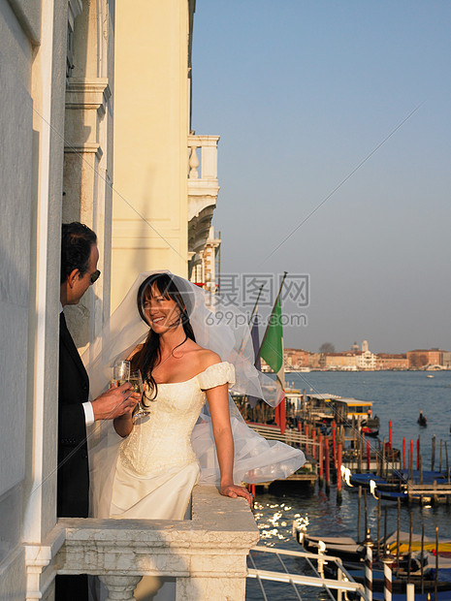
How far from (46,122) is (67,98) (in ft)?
7.83

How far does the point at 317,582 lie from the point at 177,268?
536 cm

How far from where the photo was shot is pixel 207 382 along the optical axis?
3.41 metres

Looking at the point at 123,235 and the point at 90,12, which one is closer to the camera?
the point at 90,12

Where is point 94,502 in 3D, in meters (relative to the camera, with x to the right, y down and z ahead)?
(-0.70, 1.08, 3.51)

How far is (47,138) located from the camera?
2230 mm

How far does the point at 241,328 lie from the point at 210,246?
38641 mm

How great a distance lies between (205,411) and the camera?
4.47m

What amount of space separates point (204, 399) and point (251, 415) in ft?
132

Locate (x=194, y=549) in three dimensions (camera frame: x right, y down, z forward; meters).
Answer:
(-0.11, 0.86, 2.26)

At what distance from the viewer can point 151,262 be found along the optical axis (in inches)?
398

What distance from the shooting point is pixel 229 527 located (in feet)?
7.53

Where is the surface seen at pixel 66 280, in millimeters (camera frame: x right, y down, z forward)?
(-730, -91, 3006)

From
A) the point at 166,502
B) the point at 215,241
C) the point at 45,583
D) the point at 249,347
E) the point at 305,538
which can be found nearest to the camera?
the point at 45,583

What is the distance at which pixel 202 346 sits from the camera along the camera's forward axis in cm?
389

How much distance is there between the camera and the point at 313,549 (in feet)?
61.4

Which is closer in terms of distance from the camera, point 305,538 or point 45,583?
point 45,583

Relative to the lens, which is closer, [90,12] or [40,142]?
[40,142]

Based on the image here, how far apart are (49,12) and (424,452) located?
1994 inches

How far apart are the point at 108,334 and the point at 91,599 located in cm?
141

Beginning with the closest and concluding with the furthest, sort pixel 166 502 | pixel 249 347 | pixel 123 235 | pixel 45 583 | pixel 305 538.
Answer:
1. pixel 45 583
2. pixel 166 502
3. pixel 249 347
4. pixel 123 235
5. pixel 305 538

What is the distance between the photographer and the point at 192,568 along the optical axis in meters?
2.27

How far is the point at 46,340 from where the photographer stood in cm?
220
